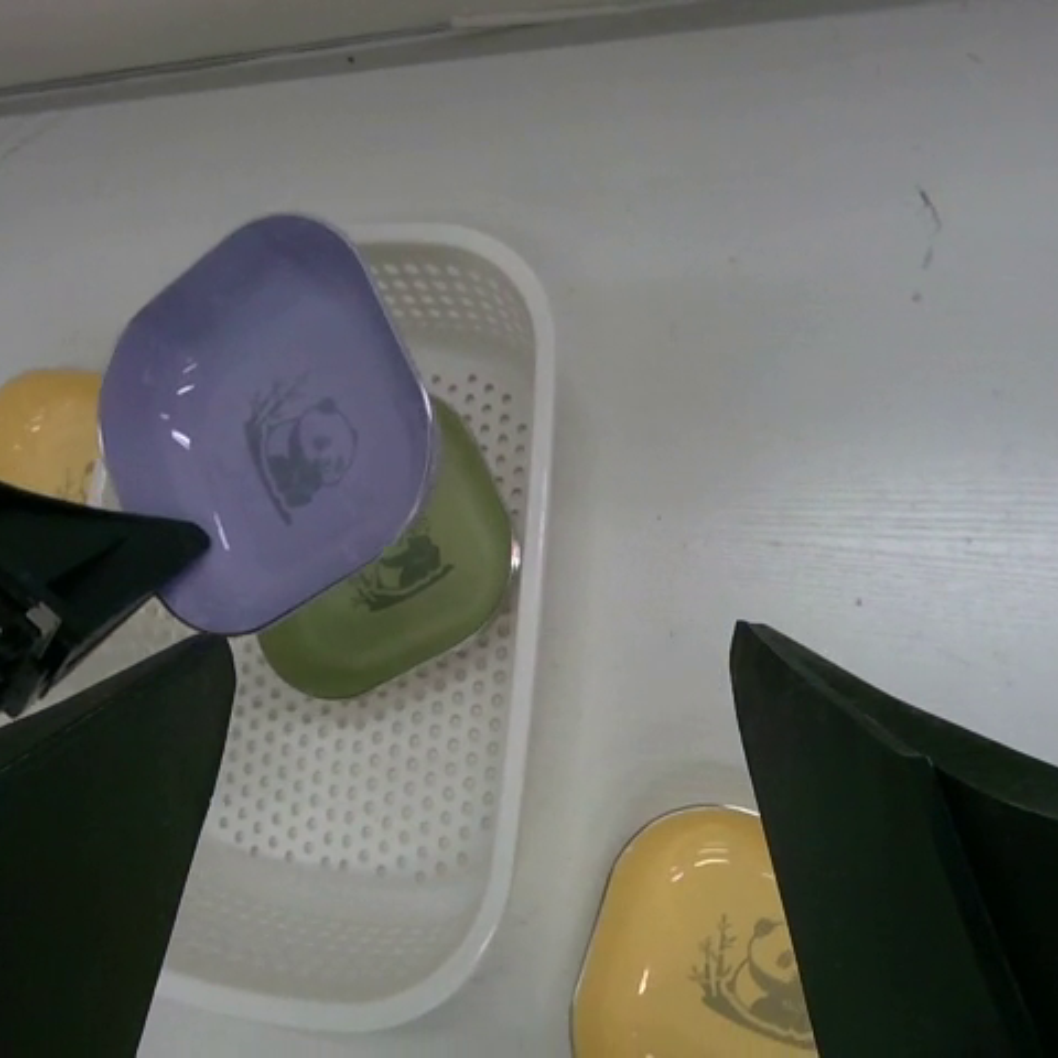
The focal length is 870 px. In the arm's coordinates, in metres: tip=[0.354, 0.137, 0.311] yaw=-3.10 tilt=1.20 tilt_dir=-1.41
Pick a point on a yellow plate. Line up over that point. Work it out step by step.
Yellow plate: pixel (691, 975)
Going straight down, the gripper lands at: (687, 748)
Error right in the picture: about -0.006 m
Error up in the picture: about -0.097 m
Picture right, in the arm's axes = (cos(yaw), sin(yaw)) = (cos(-3.10), sin(-3.10)) = (-0.999, -0.042)
Picture up, in the arm's axes = (-sin(yaw), cos(yaw)) = (0.042, -0.999)
Move = error right * picture right + error up * picture up = -0.006 * (-0.999, -0.042) + (-0.097) * (0.042, -0.999) = (0.002, 0.097) m
Goal = tip + move = (0.354, 0.137) + (0.002, 0.097) = (0.356, 0.234) m
Distance to move = sqrt(0.002^2 + 0.097^2) = 0.097 m
Lined up to begin with (within 0.02 m)? 0.097 >= 0.02, so no
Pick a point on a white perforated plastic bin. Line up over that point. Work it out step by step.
White perforated plastic bin: pixel (353, 865)
Going straight down, the gripper lands at: (687, 748)
Error right in the picture: about -0.170 m
Error up in the picture: about -0.052 m
Picture right, in the arm's axes = (cos(yaw), sin(yaw)) = (cos(-3.10), sin(-3.10)) = (-0.999, -0.042)
Picture up, in the arm's axes = (-sin(yaw), cos(yaw)) = (0.042, -0.999)
Move = error right * picture right + error up * picture up = -0.170 * (-0.999, -0.042) + (-0.052) * (0.042, -0.999) = (0.168, 0.059) m
Goal = tip + move = (0.354, 0.137) + (0.168, 0.059) = (0.522, 0.196) m
Distance to move = sqrt(0.168^2 + 0.059^2) = 0.178 m
Lined up to begin with (within 0.02 m)? 0.178 >= 0.02, so no
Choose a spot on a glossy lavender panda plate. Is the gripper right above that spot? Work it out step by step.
Glossy lavender panda plate: pixel (265, 402)
Going straight down, the gripper lands at: (687, 748)
Error right in the picture: about -0.150 m
Error up in the picture: about 0.139 m
Picture right, in the arm's axes = (cos(yaw), sin(yaw)) = (cos(-3.10), sin(-3.10)) = (-0.999, -0.042)
Picture up, in the arm's axes = (-sin(yaw), cos(yaw)) = (0.042, -0.999)
Move = error right * picture right + error up * picture up = -0.150 * (-0.999, -0.042) + 0.139 * (0.042, -0.999) = (0.156, -0.133) m
Goal = tip + move = (0.354, 0.137) + (0.156, -0.133) = (0.510, 0.004) m
Distance to move = sqrt(0.156^2 + (-0.133)^2) = 0.205 m
Lined up (within 0.02 m)? 0.205 >= 0.02, so no
